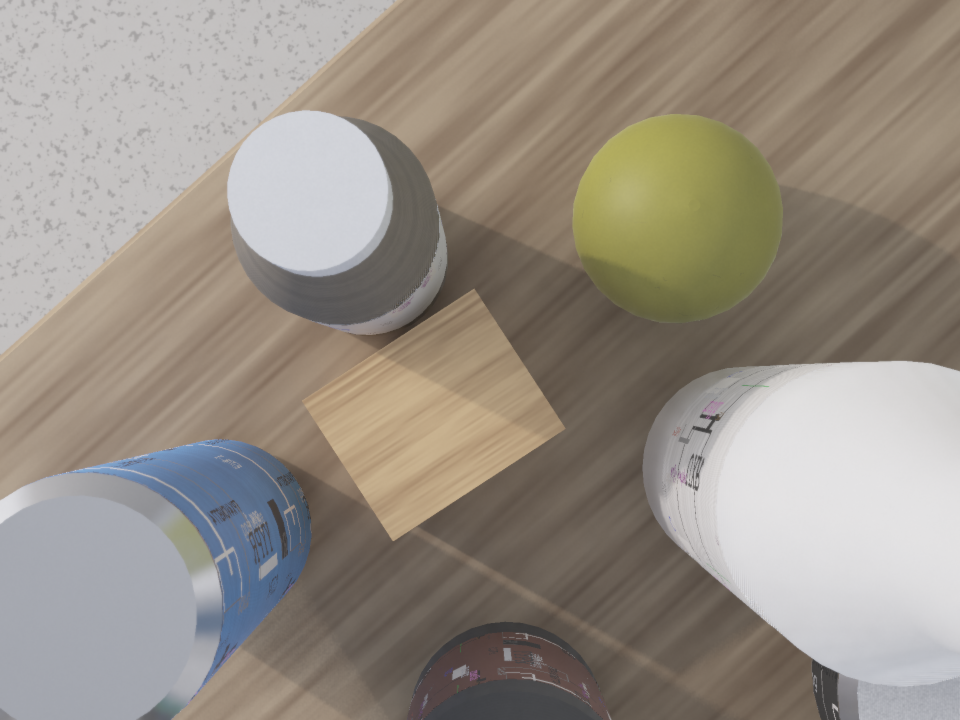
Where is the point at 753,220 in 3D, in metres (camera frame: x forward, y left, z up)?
(0.317, -0.070, 0.035)

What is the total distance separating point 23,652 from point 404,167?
122 millimetres

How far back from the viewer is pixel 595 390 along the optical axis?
0.368m

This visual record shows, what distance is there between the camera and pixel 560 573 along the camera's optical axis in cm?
36.8

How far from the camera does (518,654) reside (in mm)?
324

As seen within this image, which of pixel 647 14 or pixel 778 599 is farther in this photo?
pixel 647 14

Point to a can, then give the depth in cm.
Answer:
[142,578], 23.4 cm

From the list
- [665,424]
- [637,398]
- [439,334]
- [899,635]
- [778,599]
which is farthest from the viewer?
[637,398]

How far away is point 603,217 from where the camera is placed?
0.322 metres

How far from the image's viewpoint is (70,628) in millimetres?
234

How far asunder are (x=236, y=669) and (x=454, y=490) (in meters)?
0.100

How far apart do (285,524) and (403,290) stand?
0.082m

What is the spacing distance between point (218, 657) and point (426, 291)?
0.363 ft

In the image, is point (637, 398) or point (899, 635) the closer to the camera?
point (899, 635)

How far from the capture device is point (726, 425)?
268 millimetres

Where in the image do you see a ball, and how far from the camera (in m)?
(677, 218), 0.313 m

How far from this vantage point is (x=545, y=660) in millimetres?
323

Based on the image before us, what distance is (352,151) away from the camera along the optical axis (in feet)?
0.763

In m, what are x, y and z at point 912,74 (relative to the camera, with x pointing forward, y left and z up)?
(0.370, -0.128, 0.085)
